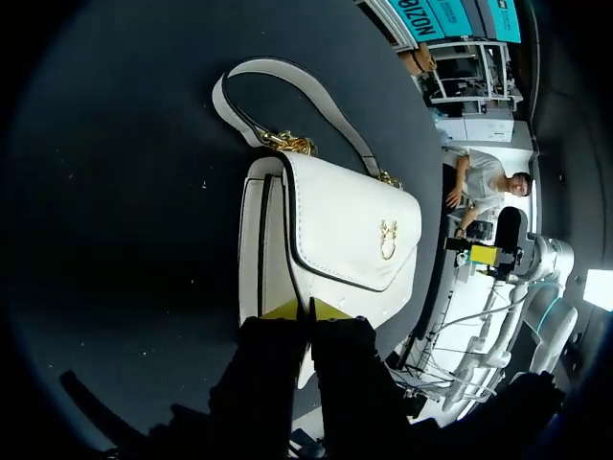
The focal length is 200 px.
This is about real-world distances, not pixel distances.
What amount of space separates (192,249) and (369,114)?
0.784 feet

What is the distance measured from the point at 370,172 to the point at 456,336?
484.0cm

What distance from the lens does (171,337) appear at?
3.75 inches

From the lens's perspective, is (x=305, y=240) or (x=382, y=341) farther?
(x=382, y=341)

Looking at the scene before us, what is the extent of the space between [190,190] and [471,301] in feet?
16.548

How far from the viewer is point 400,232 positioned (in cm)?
15.7

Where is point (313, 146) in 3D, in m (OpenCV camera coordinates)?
(0.006, -0.065, 0.152)

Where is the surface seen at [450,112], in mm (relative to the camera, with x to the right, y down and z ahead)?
(2554, -2038, 2468)

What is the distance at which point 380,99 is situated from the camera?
0.236m

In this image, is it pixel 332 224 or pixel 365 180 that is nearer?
pixel 332 224

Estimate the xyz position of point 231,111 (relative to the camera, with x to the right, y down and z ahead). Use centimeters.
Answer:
(-4.4, -6.8, 9.9)

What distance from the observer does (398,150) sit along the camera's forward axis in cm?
28.5

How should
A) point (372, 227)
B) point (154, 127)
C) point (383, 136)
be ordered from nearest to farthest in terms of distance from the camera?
point (154, 127) < point (372, 227) < point (383, 136)

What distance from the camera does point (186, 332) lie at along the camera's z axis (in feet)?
0.337

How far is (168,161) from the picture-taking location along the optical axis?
8.8 centimetres

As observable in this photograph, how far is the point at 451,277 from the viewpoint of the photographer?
1.392 m

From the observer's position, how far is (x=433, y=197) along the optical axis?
0.483m

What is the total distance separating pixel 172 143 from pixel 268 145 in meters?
0.062

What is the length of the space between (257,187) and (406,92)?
40.4cm

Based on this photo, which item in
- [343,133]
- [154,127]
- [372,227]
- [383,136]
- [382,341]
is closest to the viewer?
[154,127]

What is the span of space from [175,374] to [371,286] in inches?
6.26

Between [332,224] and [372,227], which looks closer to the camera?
[332,224]

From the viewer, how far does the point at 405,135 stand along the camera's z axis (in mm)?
305
